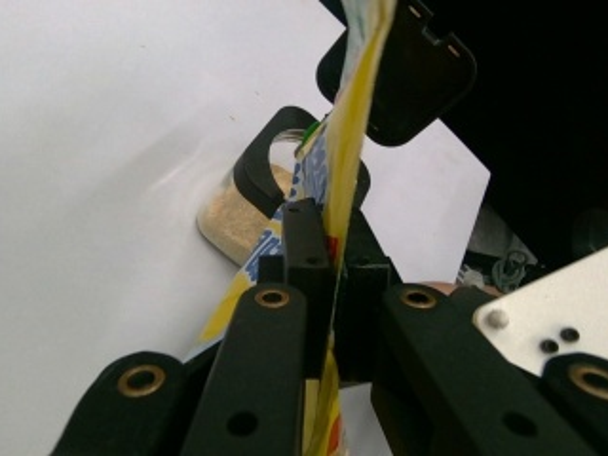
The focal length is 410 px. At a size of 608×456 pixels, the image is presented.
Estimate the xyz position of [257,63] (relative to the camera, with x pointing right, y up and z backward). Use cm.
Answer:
(-4.3, 14.9, -37.0)

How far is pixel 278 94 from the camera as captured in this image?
369 millimetres

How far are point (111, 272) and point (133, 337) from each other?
0.132ft

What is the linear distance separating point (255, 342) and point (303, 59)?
1.271 feet

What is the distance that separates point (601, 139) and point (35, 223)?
130.8 centimetres

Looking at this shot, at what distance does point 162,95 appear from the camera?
0.991ft

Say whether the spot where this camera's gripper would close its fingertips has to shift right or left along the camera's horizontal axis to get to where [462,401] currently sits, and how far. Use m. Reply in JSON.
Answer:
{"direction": "right", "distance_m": 0.018}

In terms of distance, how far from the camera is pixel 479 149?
1321 mm

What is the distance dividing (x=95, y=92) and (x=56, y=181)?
2.95 inches

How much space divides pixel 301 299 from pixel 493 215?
1730 mm

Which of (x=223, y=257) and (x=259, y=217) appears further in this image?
(x=223, y=257)

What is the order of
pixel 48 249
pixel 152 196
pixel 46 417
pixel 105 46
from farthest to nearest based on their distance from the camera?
pixel 105 46
pixel 152 196
pixel 48 249
pixel 46 417

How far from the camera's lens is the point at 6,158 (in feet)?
0.74

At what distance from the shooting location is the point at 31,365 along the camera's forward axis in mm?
197

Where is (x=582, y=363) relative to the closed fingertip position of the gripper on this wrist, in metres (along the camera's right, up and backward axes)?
(0.039, -0.018, 0.048)

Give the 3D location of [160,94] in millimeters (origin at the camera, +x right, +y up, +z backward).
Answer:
(-108, 100, -302)

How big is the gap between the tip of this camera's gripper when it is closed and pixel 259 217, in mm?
136

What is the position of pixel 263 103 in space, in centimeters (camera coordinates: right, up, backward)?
(-3.6, 10.8, -35.6)

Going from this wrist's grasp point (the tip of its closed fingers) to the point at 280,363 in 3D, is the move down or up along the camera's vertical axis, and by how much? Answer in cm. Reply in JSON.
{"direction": "down", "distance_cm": 1.8}

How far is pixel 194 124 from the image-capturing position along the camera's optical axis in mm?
308

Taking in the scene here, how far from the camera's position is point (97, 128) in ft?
0.87

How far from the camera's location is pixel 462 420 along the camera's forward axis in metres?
0.05

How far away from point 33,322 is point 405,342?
0.21m

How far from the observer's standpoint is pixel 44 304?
0.21m

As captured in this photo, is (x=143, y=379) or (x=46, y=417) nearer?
(x=143, y=379)

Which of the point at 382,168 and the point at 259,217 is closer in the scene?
the point at 259,217

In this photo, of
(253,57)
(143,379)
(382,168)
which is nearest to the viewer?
(143,379)
